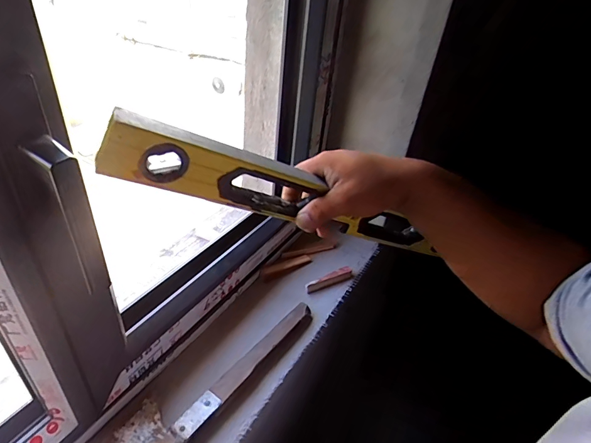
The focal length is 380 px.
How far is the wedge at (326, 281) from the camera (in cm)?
73.5
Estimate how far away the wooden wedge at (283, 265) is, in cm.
77.0
